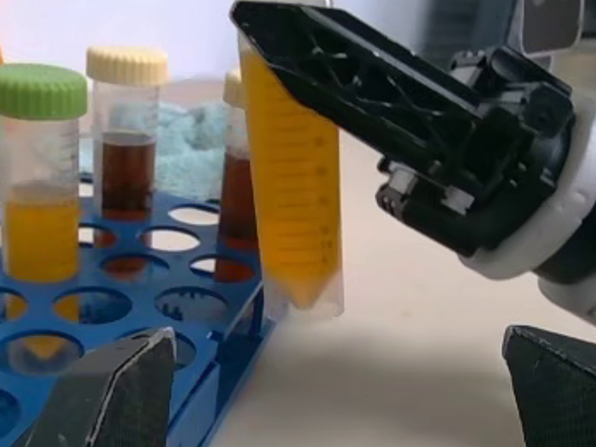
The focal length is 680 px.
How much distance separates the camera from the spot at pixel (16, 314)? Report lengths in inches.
9.2 in
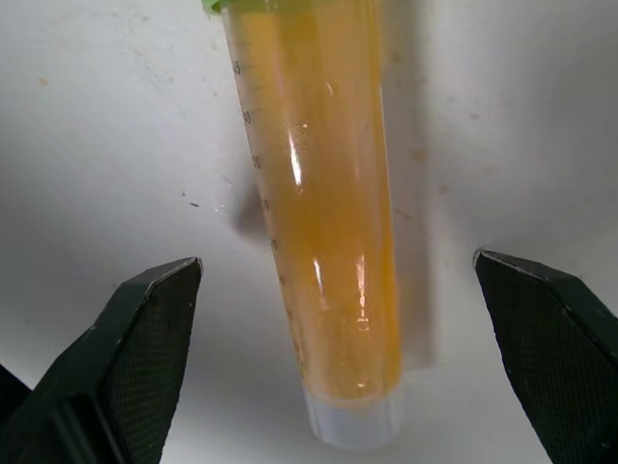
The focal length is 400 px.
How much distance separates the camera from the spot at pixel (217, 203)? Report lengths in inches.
4.5 in
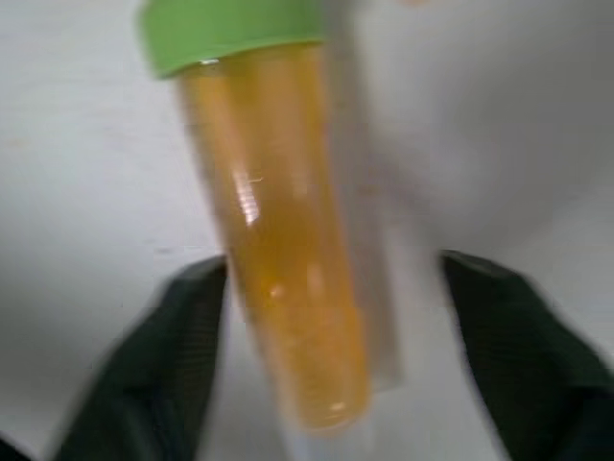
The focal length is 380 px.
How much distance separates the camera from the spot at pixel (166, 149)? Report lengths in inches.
4.1 in
